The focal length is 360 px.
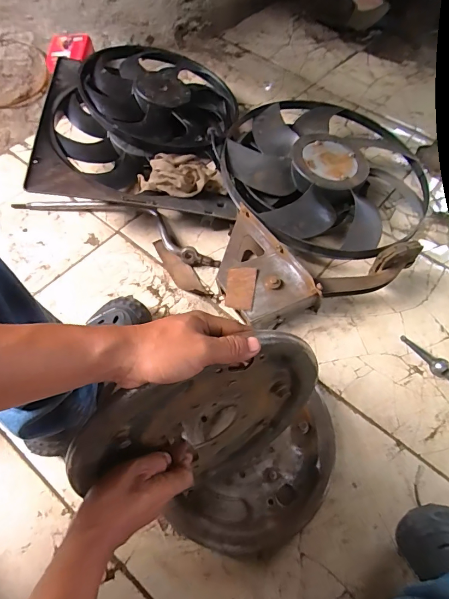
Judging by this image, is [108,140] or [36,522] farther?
[108,140]

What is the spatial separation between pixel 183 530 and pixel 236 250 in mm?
468

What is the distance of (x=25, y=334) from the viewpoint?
0.257m

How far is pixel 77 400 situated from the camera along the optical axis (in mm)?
491

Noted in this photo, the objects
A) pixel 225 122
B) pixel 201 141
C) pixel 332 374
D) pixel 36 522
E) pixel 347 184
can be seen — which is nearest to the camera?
pixel 36 522

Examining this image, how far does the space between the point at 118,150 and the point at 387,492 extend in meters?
0.824

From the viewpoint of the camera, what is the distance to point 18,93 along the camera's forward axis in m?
0.992

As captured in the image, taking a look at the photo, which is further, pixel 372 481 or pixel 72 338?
pixel 372 481

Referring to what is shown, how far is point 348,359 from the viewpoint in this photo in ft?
2.161

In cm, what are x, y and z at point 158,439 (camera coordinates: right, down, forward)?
(-7.3, 15.5, 40.2)

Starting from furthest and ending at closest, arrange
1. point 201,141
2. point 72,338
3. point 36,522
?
point 201,141
point 36,522
point 72,338

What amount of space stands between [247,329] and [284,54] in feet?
3.430

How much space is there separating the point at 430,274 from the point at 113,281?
0.646 m

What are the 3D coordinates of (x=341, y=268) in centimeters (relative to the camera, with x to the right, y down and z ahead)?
(24.1, -6.5, 75.3)

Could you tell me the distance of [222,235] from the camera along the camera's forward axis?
0.793m

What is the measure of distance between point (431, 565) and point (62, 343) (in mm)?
506

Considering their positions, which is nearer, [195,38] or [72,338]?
[72,338]

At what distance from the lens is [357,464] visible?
575 millimetres

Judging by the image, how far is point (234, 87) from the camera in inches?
40.09

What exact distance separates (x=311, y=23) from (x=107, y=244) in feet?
3.130

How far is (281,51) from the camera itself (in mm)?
1071

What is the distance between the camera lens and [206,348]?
0.970ft

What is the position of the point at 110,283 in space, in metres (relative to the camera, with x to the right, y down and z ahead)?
(-0.228, -0.031, 0.729)
